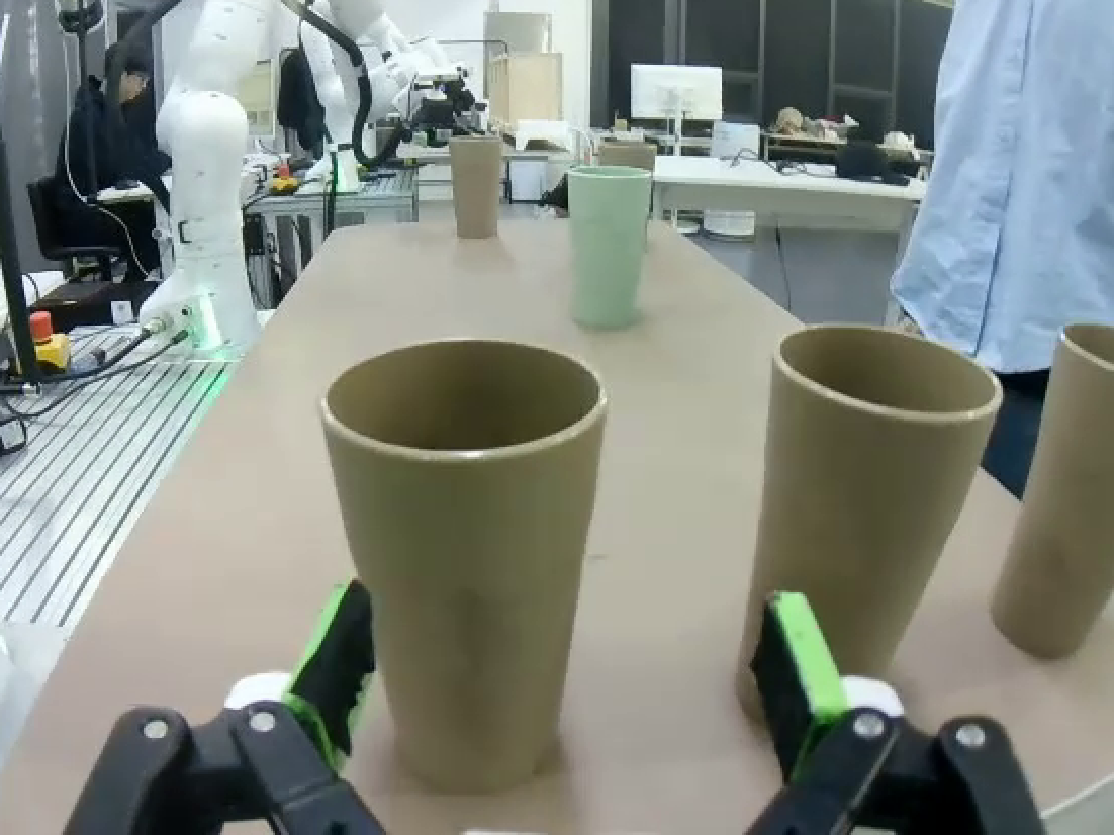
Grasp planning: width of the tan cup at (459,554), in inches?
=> ~2.8 in
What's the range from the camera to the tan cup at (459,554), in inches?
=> ~7.6 in
